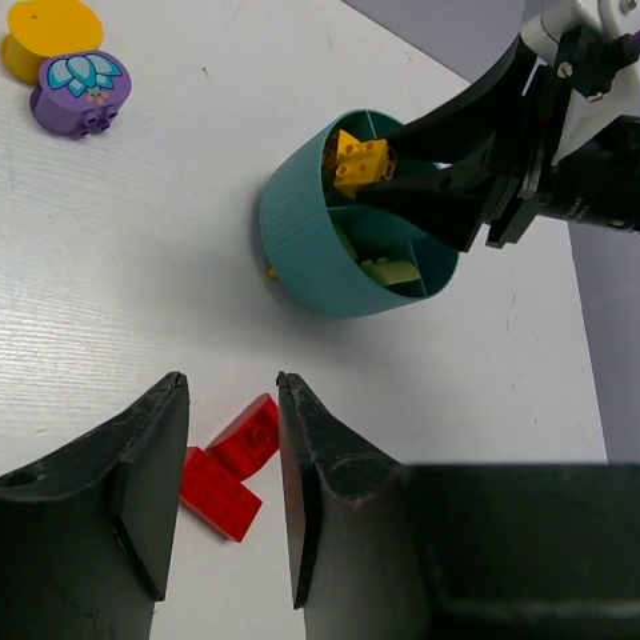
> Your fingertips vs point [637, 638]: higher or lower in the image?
In the image, the fingertips appear higher than point [637, 638].
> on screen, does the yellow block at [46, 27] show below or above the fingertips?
The yellow block at [46, 27] appears above the fingertips in the shot.
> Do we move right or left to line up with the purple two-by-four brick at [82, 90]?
To center on the purple two-by-four brick at [82, 90], the arm must translate left.
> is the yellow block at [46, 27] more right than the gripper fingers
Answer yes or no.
no
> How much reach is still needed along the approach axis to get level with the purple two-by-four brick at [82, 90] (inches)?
The forward distance from the fingertips along the gripper's axis to the purple two-by-four brick at [82, 90] is 9.8 in.
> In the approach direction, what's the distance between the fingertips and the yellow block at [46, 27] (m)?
The remaining forward travel before the fingers are even with the yellow block at [46, 27] is 0.276 m.
